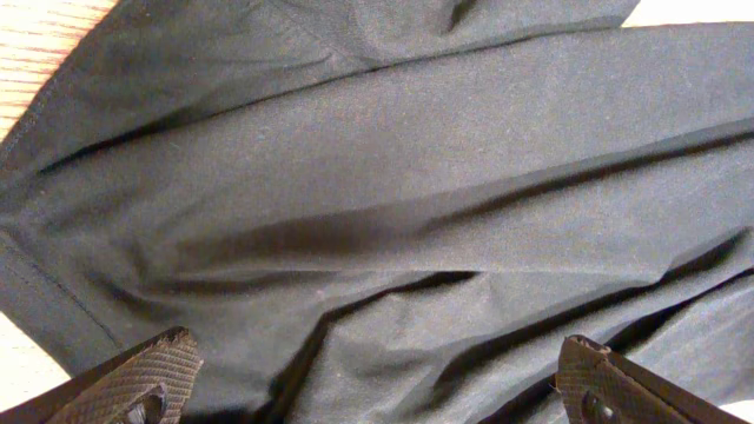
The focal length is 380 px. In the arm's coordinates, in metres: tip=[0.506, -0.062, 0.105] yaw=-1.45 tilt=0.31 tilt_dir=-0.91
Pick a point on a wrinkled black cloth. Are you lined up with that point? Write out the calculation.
Wrinkled black cloth: at (377, 177)
Where the gripper would land: (320, 217)
Offset right in the picture ≈ 0.031 m
Offset up in the picture ≈ 0.019 m
Picture right, in the arm's axes = (cos(yaw), sin(yaw)) = (cos(-1.45), sin(-1.45)) = (0.121, -0.993)
Picture up, in the arm's axes = (-sin(yaw), cos(yaw)) = (0.993, 0.121)
Move = offset right × picture right + offset up × picture up = 0.031 × (0.121, -0.993) + 0.019 × (0.993, 0.121) = (0.023, -0.028) m
New position = tip + move = (0.506, -0.062) + (0.023, -0.028) = (0.529, -0.090) m
Distance to move = √(0.023² + (-0.028)²) = 0.036 m
Lined up (within 0.02 m)? 0.036 ≥ 0.02, so no
